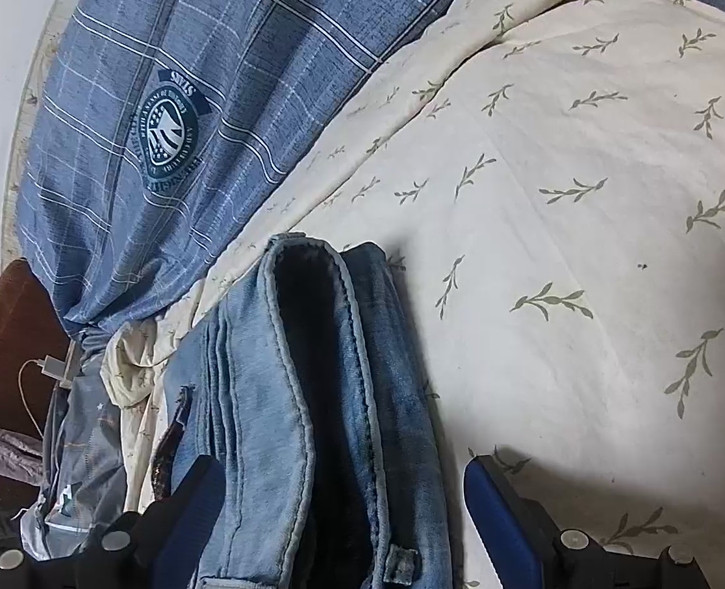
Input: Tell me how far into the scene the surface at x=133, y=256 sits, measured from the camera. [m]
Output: That's 0.521 meters.
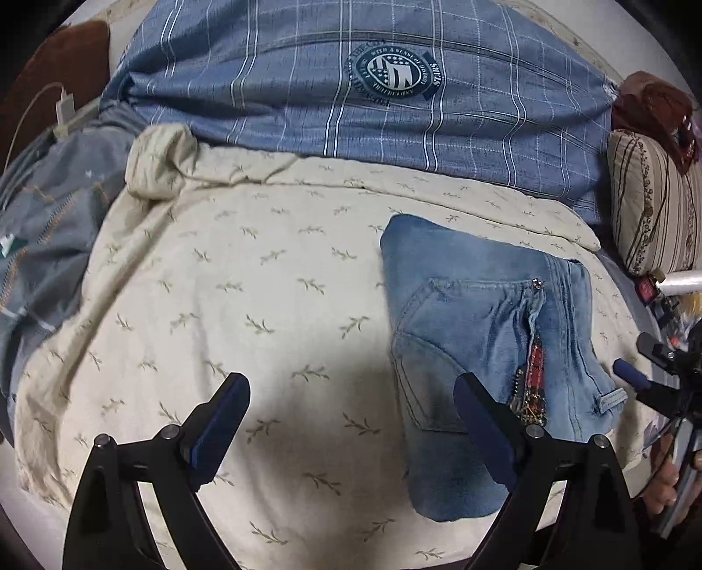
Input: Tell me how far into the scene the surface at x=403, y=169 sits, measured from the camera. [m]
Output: That's 0.371 meters.
